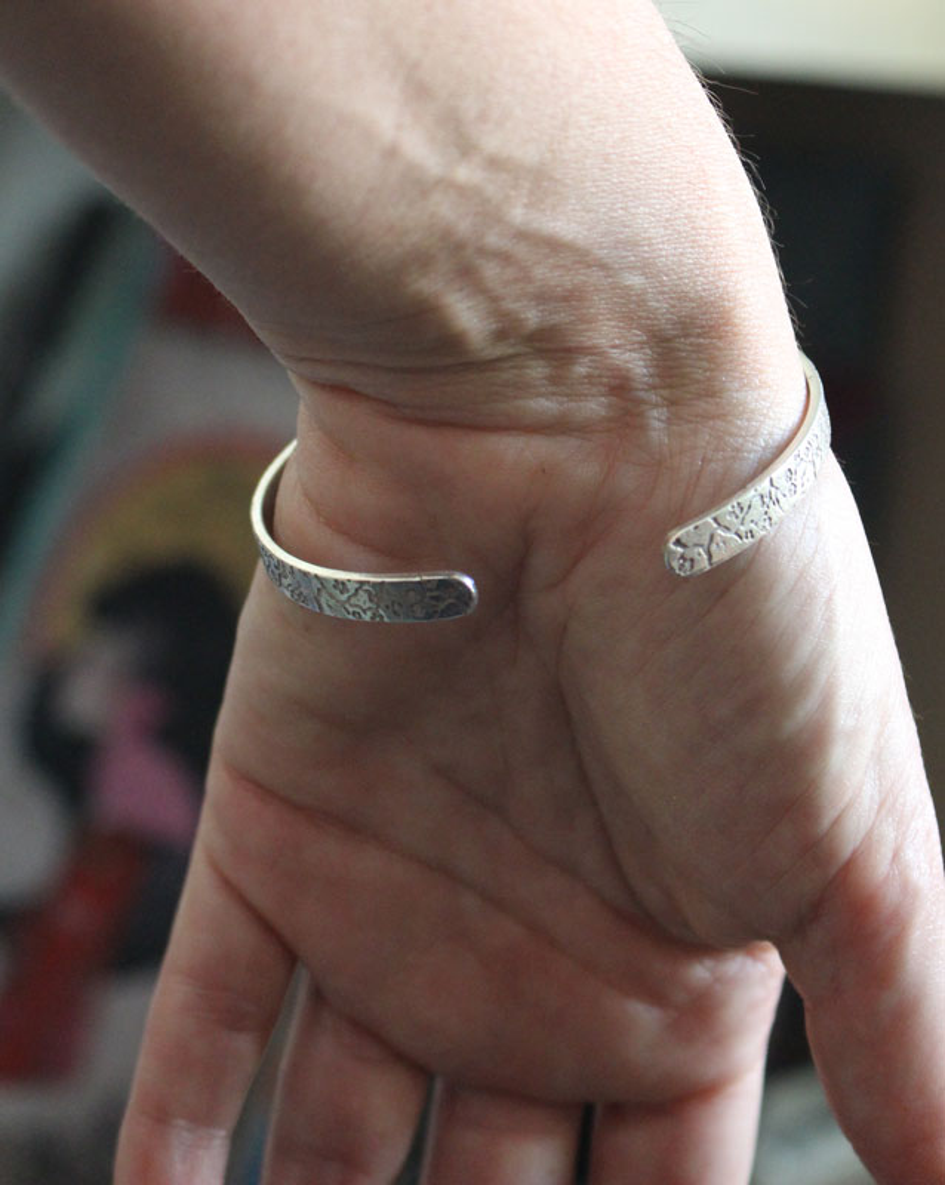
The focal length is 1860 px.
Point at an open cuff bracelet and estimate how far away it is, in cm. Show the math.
Location: (459, 587)
Edge pixels: (277, 587), (810, 485)
Apparent size = √((810 − 277)² + (587 − 485)²) = 543 px
True size ≈ 5.9 cm
Depth = focal length × true size / apparent size = 1860 × 5.9 / 543 = 20.2 cm
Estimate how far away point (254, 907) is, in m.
0.233
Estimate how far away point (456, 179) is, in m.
0.186
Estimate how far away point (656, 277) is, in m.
0.195
